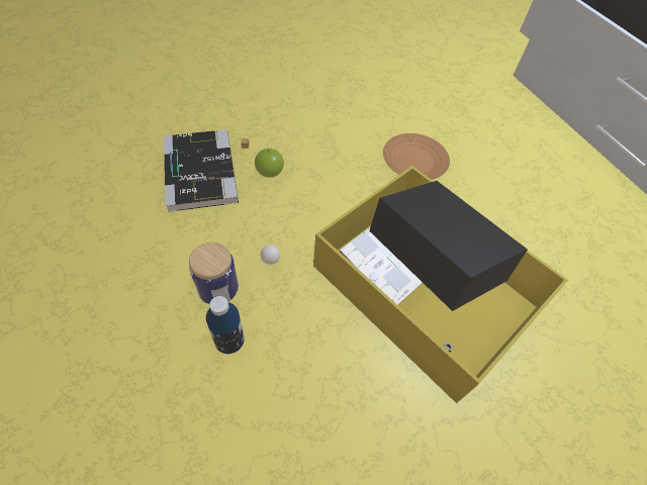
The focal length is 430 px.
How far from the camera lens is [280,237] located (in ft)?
3.295

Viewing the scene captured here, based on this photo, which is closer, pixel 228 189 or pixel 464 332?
pixel 464 332

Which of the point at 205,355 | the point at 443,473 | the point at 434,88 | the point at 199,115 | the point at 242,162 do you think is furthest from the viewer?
the point at 434,88

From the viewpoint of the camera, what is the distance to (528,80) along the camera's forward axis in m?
1.375

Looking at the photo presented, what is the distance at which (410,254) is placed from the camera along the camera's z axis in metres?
0.800

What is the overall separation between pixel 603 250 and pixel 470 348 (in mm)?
455

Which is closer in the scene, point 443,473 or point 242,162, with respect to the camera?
point 443,473

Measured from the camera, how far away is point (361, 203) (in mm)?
922

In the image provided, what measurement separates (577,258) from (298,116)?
0.815 metres

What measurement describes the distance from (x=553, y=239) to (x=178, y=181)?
92.0 centimetres

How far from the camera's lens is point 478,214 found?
33.07 inches

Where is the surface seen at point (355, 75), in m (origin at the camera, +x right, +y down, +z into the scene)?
(0.102, -0.535, 1.388)

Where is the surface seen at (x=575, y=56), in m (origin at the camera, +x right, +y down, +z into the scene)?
(0.663, -0.490, 1.141)

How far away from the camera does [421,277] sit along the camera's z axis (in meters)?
0.795

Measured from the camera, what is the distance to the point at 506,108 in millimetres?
1337

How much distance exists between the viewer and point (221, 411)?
2.551ft

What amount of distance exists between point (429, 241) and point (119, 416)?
62.2cm

